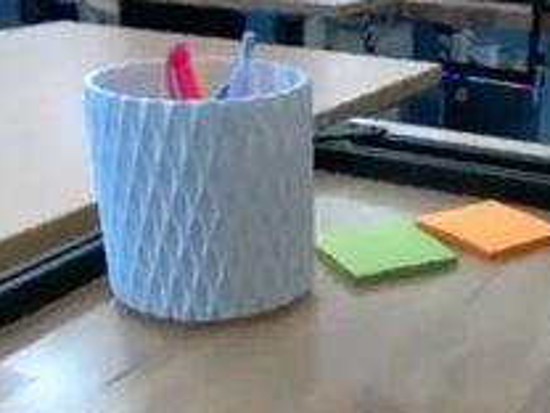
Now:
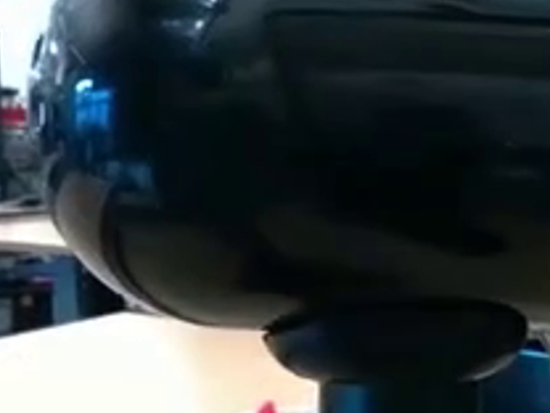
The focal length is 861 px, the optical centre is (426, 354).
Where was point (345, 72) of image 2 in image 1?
out of view
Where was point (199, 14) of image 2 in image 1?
out of view
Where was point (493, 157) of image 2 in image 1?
out of view
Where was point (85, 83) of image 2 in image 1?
out of view
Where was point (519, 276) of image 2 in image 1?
out of view
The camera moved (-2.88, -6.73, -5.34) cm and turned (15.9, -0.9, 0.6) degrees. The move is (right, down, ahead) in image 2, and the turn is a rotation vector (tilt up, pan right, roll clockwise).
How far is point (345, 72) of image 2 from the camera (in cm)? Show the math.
Same point in image 1: out of view, so can't triangulate
Depth ≈ 9.4 cm
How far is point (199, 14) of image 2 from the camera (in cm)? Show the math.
Same point in image 1: out of view, so can't triangulate
Depth ≈ 9.3 cm
